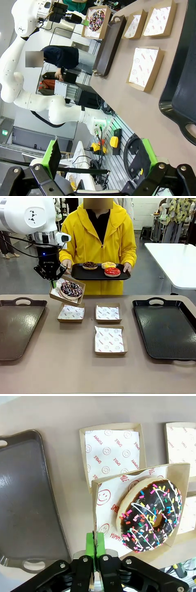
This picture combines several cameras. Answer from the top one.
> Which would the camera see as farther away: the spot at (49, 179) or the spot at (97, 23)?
spot at (97, 23)
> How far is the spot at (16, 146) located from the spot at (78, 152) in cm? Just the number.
376.4
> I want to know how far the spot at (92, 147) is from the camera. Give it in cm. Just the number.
91.4
